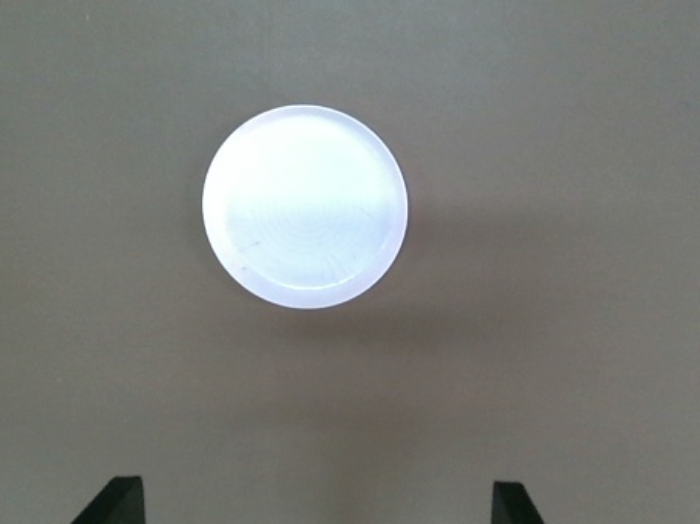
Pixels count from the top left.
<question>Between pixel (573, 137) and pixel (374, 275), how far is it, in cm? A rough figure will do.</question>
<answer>Somewhere around 22 cm.</answer>
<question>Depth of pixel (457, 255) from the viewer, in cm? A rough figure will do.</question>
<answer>I'd say 56 cm.</answer>
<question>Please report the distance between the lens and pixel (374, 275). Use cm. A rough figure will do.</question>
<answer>It's 56 cm away.</answer>
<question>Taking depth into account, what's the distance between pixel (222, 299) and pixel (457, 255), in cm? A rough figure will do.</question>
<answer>Close to 23 cm.</answer>
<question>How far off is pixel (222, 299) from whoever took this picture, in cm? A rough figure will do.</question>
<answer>Estimated at 58 cm.</answer>
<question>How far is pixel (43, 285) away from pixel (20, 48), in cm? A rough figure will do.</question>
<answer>Looks like 22 cm.</answer>
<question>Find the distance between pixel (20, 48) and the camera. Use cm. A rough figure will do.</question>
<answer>I'd estimate 53 cm.</answer>
